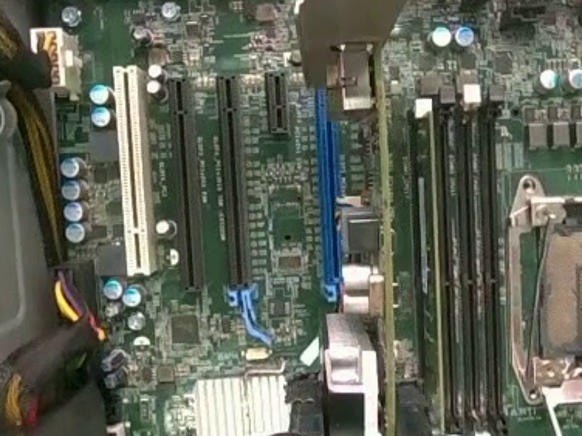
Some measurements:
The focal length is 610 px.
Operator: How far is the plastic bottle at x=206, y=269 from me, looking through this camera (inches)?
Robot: no plastic bottle in this image
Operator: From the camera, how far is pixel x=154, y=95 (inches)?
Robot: 10.1 inches
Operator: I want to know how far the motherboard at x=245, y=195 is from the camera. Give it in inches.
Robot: 10.3 inches
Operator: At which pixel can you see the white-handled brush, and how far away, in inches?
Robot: not found
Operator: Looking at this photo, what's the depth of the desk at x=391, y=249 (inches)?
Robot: can't see any desk
